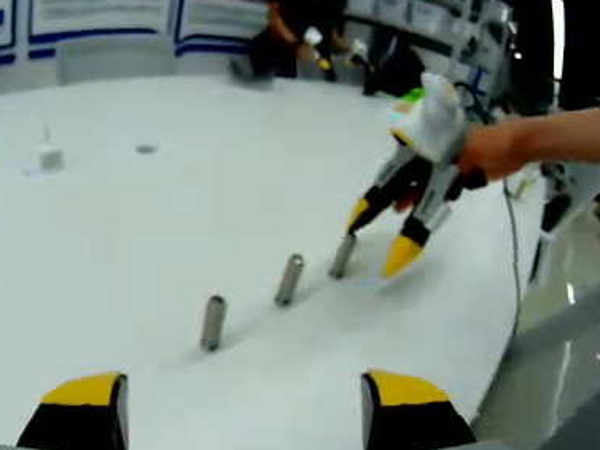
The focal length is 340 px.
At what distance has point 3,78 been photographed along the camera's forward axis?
1259mm

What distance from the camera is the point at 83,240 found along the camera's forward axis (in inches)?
12.28

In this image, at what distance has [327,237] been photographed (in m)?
0.441

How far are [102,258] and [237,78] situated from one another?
0.923m

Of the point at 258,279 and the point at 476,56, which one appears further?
the point at 476,56

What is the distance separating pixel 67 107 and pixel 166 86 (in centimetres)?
35.3

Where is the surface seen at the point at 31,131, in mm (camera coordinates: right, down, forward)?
(-515, -187, 486)

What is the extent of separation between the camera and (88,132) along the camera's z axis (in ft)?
1.747

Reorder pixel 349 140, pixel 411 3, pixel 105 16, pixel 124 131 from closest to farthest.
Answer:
1. pixel 124 131
2. pixel 349 140
3. pixel 105 16
4. pixel 411 3

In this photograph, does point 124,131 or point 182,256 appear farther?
point 124,131

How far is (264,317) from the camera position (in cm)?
30.5

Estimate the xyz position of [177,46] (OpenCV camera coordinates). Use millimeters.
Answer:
(-815, -1263, 2025)

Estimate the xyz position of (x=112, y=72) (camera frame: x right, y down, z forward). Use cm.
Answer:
(-58.6, -50.0, 88.6)

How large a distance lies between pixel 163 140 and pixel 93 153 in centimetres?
13.7

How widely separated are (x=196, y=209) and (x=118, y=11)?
198.3cm

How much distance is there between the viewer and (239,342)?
0.901ft

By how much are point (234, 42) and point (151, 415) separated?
104.99 inches

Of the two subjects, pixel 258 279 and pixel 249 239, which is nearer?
pixel 258 279

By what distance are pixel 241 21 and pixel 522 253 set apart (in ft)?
8.147

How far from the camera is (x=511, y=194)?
2.801 feet

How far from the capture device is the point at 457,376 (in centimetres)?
29.8

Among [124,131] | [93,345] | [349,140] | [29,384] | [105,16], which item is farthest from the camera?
[105,16]

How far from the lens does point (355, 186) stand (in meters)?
0.599
